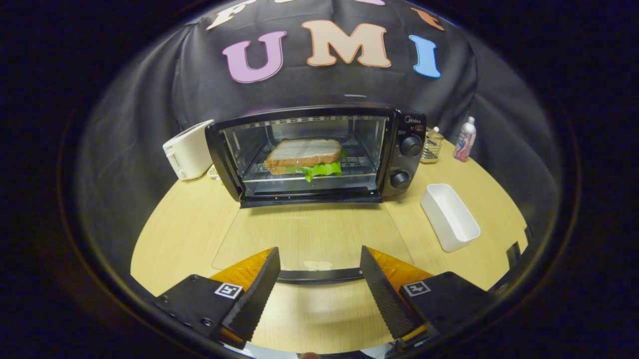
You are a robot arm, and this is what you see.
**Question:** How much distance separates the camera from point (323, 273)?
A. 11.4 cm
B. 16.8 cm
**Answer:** B.

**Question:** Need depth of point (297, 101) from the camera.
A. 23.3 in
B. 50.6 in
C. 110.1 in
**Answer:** A.

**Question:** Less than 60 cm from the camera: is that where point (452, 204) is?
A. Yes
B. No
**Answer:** A.

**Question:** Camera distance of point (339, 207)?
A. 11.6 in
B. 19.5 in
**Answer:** A.

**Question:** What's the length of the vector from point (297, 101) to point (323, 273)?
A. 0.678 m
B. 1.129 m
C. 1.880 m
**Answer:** A.

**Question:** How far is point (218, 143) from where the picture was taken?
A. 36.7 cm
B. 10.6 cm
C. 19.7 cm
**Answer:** C.

